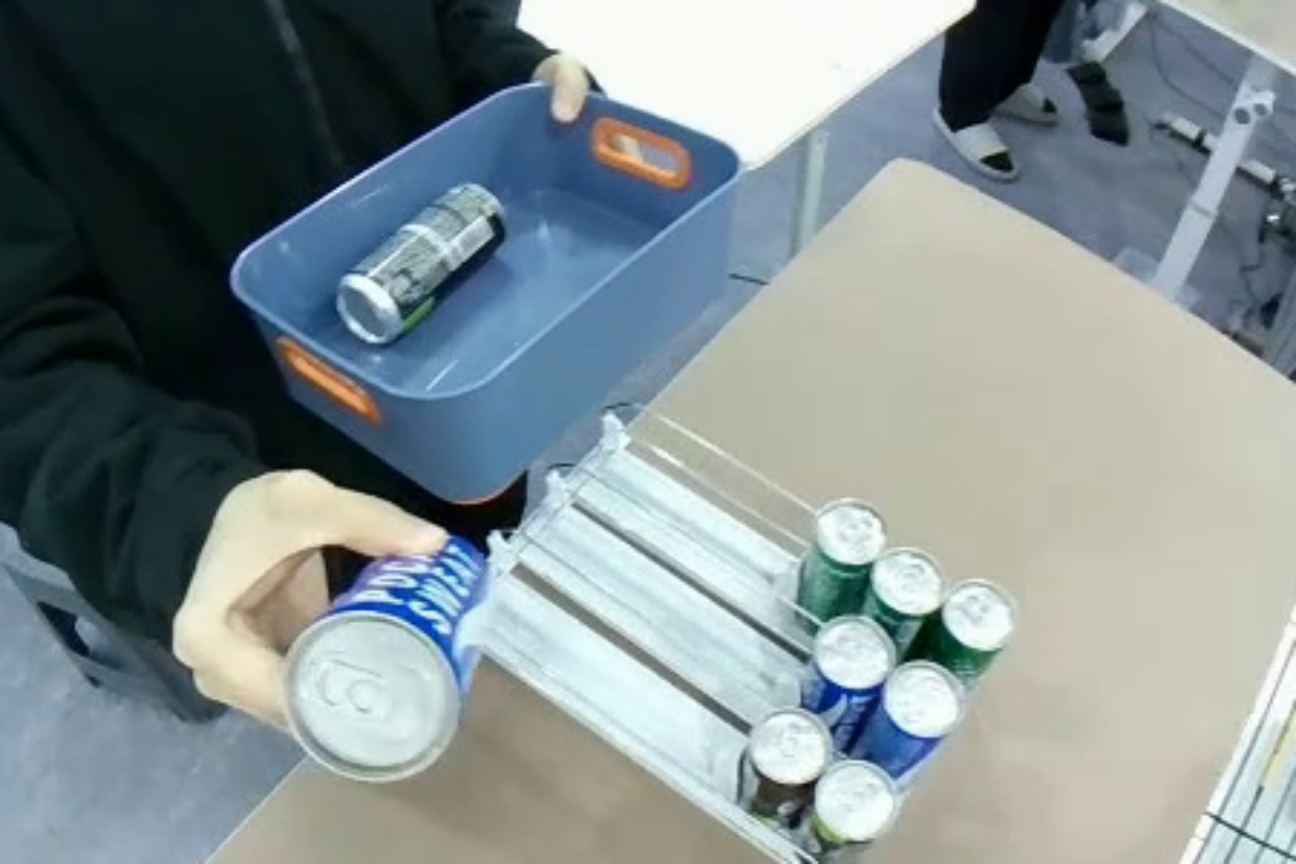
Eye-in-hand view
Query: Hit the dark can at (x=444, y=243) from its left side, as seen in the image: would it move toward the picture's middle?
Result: yes
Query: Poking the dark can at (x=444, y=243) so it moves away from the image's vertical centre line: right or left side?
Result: right
